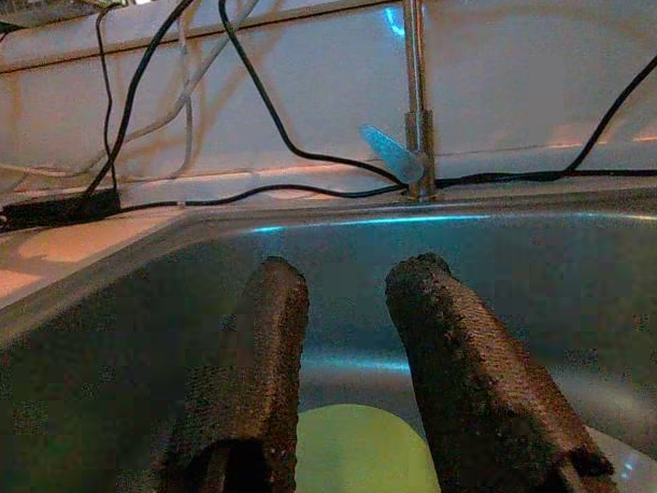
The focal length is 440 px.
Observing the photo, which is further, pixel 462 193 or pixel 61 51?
pixel 61 51

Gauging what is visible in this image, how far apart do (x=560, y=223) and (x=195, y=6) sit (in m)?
0.407

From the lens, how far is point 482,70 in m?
0.417

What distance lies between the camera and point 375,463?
1.090 ft

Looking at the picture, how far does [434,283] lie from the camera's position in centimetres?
8.6

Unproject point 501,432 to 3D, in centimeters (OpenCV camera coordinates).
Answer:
(2.3, 2.5, 5.9)

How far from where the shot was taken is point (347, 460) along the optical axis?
1.107ft

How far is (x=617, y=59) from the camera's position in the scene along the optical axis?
389 mm

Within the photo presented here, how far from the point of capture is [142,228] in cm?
46.4

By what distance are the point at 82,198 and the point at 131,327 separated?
260 mm

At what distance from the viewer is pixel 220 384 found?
6.3 centimetres

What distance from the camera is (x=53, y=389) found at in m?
0.271

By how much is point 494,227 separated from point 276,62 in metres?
0.275

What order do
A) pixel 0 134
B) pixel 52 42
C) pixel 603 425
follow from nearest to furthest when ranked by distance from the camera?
1. pixel 603 425
2. pixel 52 42
3. pixel 0 134

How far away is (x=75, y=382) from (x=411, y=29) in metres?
0.381

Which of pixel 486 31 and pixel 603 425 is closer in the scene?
pixel 603 425

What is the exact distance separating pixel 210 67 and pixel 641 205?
0.428m

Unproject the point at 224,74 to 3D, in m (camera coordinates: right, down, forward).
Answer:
(-0.114, -0.187, 0.465)

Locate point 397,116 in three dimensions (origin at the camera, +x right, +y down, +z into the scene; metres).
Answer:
(0.070, -0.132, 0.439)

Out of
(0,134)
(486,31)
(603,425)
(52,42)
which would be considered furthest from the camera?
(0,134)

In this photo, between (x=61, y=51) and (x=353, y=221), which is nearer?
(x=353, y=221)

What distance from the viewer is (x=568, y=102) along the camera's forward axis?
411 mm

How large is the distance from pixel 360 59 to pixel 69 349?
358 millimetres
